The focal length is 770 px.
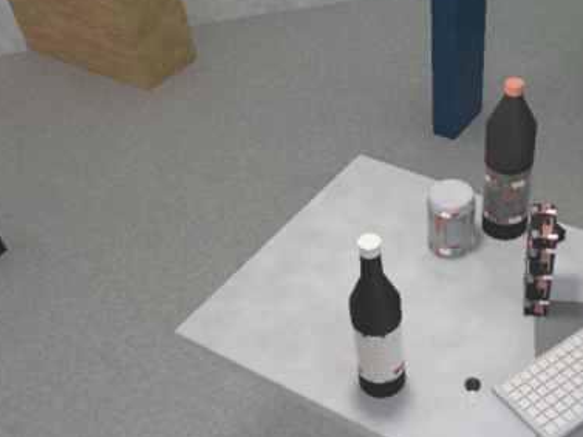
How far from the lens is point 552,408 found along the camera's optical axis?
109.7cm

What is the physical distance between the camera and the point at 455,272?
4.478 ft

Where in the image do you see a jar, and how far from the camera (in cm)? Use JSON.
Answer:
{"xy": [450, 218], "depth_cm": 132.3}

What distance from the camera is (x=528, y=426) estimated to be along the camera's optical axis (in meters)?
1.09

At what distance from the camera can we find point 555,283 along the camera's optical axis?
1308 millimetres

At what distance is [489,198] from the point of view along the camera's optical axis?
1370mm

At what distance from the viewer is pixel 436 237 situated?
4.483 ft

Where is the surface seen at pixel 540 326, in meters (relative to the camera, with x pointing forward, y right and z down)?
(1.239, 0.420, 0.182)

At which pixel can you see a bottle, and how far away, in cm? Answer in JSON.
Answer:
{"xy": [507, 164], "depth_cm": 129.7}

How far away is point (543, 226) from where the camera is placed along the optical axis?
1.17m

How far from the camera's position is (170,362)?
244.7 centimetres
